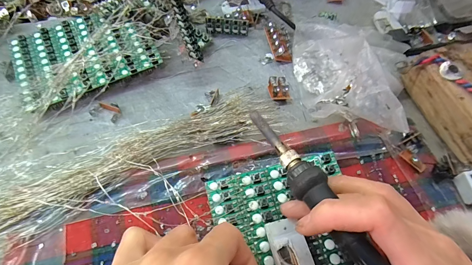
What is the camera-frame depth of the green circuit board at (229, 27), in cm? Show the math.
Opposite edges: (205, 25), (248, 27)
Physical span across the view ~ 4.7 cm
Apparent span = sqrt((248 - 205)**2 + (27 - 25)**2) = 43 px
Focal length ~ 280 px
Distance = focal length * physical span / apparent span = 280 * 4.7 / 43 = 30.6 cm
